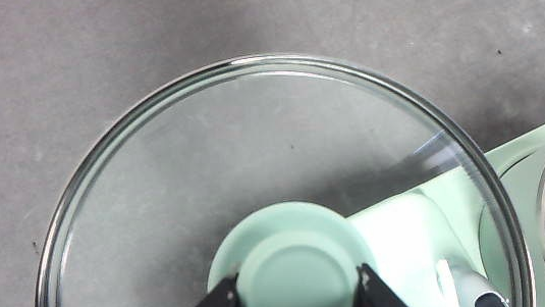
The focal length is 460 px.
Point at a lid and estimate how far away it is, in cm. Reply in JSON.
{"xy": [249, 135], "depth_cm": 41.5}
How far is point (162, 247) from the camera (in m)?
0.40
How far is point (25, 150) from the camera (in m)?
0.41
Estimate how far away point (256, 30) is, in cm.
44.6
